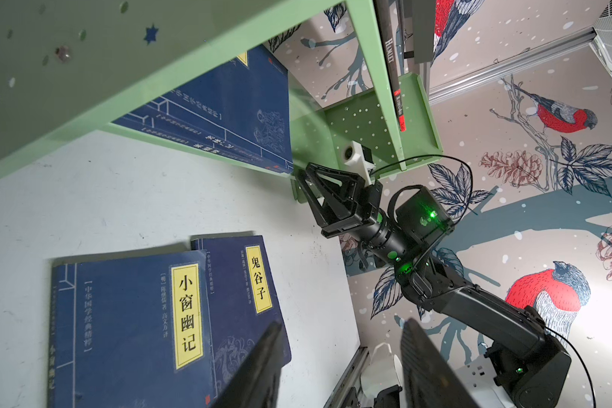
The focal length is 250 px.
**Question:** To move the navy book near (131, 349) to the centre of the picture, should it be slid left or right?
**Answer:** right

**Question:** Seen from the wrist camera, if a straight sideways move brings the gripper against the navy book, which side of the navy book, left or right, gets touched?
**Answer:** right

